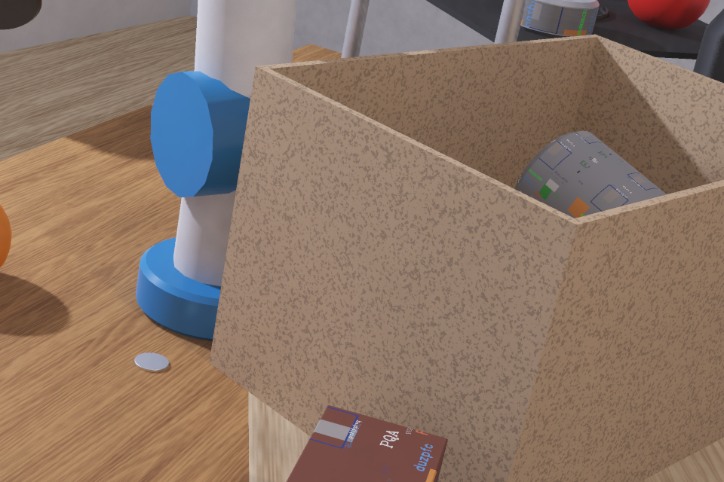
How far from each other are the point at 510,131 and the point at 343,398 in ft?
1.068

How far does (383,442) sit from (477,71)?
37.4 centimetres

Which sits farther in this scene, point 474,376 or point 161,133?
point 161,133

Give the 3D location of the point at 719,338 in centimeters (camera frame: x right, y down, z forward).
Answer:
(24.1, 6.6, 88.6)

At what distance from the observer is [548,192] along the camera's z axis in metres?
0.894

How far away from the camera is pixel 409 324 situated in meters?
0.785

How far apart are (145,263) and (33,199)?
0.202 metres

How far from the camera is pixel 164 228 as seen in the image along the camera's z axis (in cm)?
112.5

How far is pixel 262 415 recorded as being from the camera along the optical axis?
0.879 metres

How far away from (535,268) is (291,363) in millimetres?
219

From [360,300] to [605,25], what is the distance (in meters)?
0.584

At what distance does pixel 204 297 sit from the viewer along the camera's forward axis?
3.099 ft

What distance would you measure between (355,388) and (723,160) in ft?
1.280

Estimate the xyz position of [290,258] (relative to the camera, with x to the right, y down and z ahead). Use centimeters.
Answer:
(-4.6, 1.1, 85.0)

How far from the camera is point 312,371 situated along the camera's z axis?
85.3cm

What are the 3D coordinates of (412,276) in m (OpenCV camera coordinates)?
(0.030, 0.021, 0.777)

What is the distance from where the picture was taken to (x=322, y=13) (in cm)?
471.4

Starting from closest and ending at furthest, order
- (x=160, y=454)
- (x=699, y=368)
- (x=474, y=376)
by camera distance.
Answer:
(x=474, y=376) → (x=160, y=454) → (x=699, y=368)

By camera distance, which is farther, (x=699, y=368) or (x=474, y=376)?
(x=699, y=368)

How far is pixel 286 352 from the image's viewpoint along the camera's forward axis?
0.869 metres

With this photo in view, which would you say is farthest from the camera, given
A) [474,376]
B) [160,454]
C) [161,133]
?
[161,133]

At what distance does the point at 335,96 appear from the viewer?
0.900 metres
